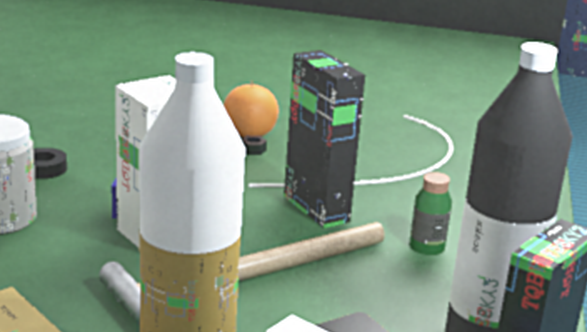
Prompt: How far from the camera would you say the spot at (x=250, y=112) is in cm? Number only.
Response: 142.3

Prompt: I'm wondering how far the spot at (x=62, y=326) is from the spot at (x=82, y=65). Measure in cm. Number only.
Response: 80.4

Prompt: the spot at (x=155, y=256) vs the spot at (x=62, y=326), which is further away
Response: spot at (x=62, y=326)

Prompt: How much distance separates the camera from the spot at (x=95, y=152) in cm? Number only.
Response: 138.6

